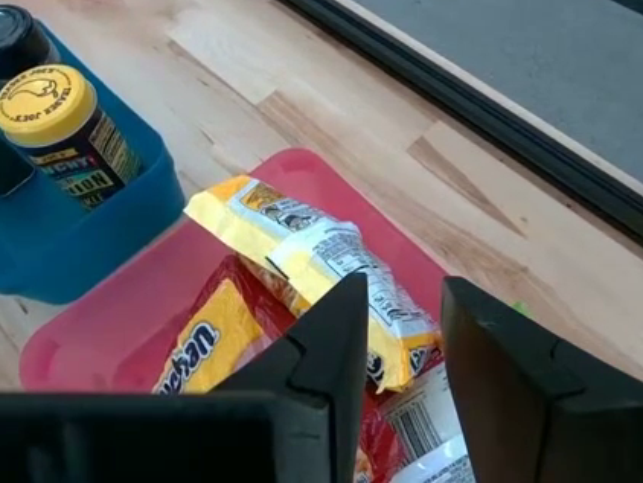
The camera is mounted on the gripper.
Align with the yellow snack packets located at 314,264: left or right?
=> Left
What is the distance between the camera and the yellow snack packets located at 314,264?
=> 0.20 meters
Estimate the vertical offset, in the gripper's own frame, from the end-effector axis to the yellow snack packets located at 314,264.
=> 0.03 meters down
